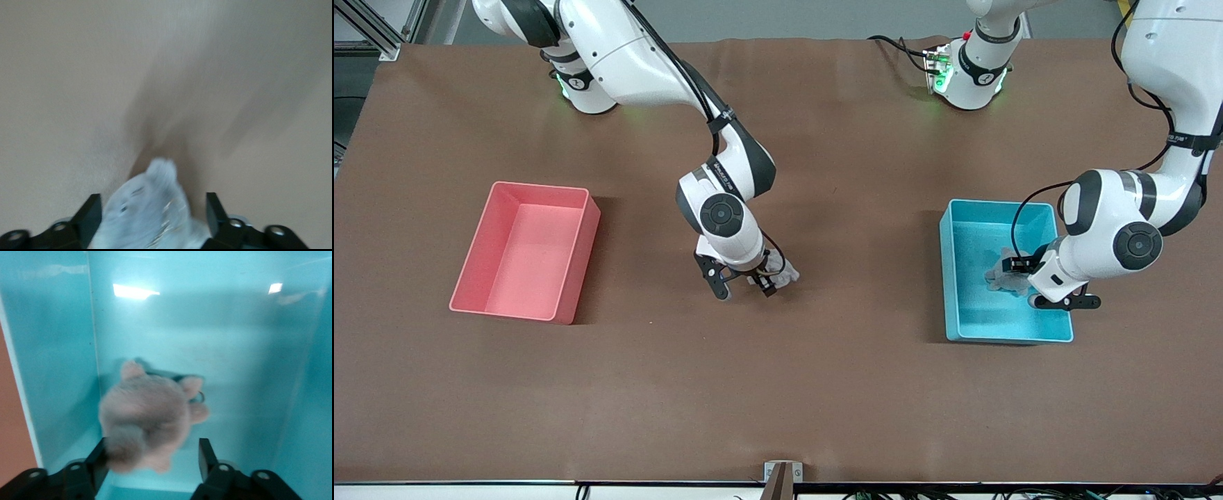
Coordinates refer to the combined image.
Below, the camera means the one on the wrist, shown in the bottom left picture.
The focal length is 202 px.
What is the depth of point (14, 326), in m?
0.114
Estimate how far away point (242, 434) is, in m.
0.239
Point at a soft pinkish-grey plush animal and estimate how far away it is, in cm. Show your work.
Location: (148, 422)
Endpoints: (139, 469), (162, 376)
Apparent size = √((162 − 139)² + (469 − 376)²) = 96 px
Physical size ≈ 8.1 cm
Distance from the camera = focal length × physical size / apparent size = 202 × 8.1 / 96 = 17.0 cm
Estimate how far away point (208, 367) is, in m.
0.213
